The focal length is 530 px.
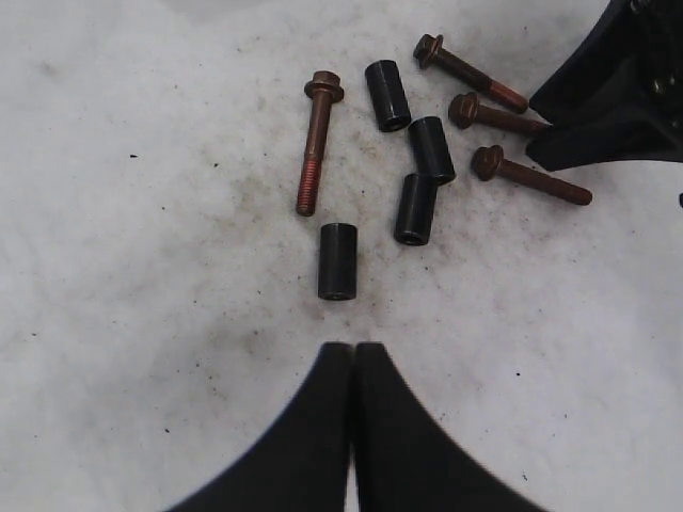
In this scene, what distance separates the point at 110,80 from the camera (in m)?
0.247

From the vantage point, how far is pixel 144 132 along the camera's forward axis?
244 mm

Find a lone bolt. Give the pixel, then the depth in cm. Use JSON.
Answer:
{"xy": [315, 140], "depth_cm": 25.8}

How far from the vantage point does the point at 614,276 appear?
29.9 cm

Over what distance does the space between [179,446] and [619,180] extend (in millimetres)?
282

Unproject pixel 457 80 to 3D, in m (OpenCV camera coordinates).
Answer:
(0.067, -0.089, 0.307)

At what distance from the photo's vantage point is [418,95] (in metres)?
0.296

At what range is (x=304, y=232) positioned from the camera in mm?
253

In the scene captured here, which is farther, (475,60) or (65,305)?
(475,60)

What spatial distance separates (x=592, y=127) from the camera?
0.243 m

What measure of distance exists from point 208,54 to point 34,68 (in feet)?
0.253

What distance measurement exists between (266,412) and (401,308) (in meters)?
0.079

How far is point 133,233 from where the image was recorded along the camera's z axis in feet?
0.755

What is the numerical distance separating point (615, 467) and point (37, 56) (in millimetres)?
337

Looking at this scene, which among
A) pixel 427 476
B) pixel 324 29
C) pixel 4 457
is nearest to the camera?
pixel 427 476

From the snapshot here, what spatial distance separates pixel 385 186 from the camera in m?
0.274

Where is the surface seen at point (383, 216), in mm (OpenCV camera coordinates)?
(21, -9, 268)

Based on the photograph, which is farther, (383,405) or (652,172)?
(652,172)
